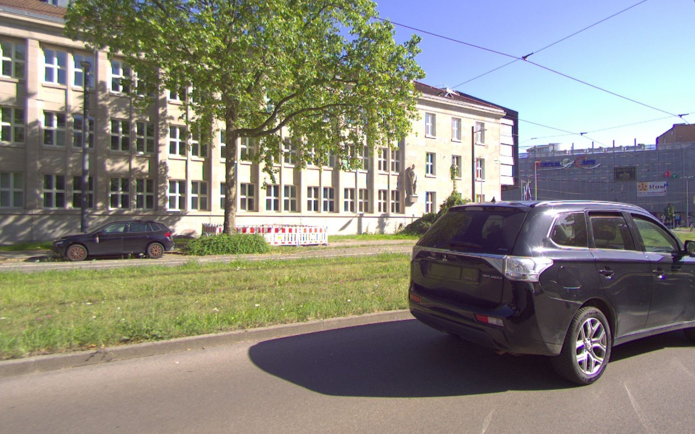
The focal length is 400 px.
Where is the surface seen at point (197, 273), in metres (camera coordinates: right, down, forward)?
(-3.19, 1.15, 8.53)

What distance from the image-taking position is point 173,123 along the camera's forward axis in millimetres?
26604

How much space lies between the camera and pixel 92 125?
24.3 m

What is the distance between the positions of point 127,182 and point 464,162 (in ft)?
95.5

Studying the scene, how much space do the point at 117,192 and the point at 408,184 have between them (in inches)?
885

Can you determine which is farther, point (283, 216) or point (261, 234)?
point (283, 216)

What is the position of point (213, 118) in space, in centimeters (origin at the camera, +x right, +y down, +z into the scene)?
(-918, -651, 2753)

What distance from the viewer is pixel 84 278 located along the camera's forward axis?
26.5 feet

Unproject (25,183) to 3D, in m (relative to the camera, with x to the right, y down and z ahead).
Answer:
(-17.94, -1.81, 22.50)

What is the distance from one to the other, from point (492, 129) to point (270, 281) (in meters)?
38.6

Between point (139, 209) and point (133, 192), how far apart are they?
1.28 m

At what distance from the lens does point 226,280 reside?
8.00 m

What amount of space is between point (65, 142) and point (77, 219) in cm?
439

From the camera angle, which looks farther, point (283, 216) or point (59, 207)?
point (283, 216)

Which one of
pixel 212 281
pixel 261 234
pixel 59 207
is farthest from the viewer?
pixel 59 207

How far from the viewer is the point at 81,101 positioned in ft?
79.0

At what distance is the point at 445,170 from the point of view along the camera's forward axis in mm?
38038

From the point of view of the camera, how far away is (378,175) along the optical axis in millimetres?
34619

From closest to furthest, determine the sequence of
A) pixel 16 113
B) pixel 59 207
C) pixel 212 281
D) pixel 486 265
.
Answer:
pixel 486 265 → pixel 212 281 → pixel 59 207 → pixel 16 113

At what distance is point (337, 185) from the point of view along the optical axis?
3226 centimetres

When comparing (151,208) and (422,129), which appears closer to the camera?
(151,208)

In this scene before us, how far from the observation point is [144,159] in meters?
25.7

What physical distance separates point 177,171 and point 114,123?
609cm
